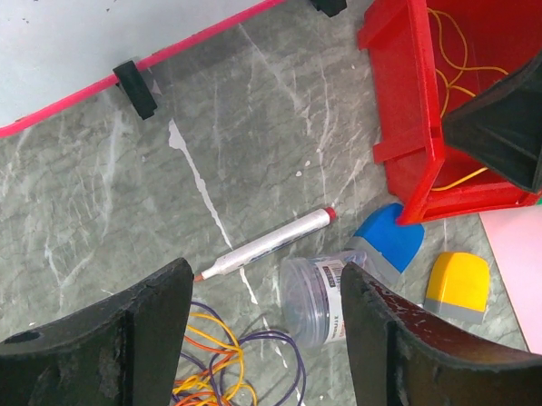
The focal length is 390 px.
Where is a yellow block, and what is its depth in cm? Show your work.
Location: (459, 279)
Edge pixels: (432, 272), (488, 286)
Apparent size = sqrt((488 - 432)^2 + (286 - 272)^2) = 58 px
Real size: about 4.6 cm
Distance = focal length * real size / apparent size = 390 * 4.6 / 58 = 30.9 cm
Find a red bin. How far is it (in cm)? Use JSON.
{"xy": [505, 27], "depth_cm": 30.1}
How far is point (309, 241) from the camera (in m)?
0.295
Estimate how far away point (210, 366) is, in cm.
27.0
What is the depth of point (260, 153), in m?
0.289
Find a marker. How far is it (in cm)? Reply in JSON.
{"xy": [312, 222], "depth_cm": 28.6}
